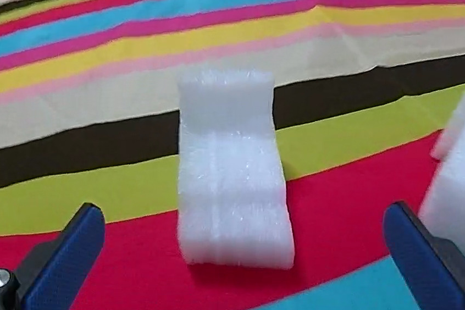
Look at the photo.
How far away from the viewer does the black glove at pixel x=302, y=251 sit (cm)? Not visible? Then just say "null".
null
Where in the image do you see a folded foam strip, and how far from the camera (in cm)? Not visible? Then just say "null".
x=235, y=168, 16.1 cm
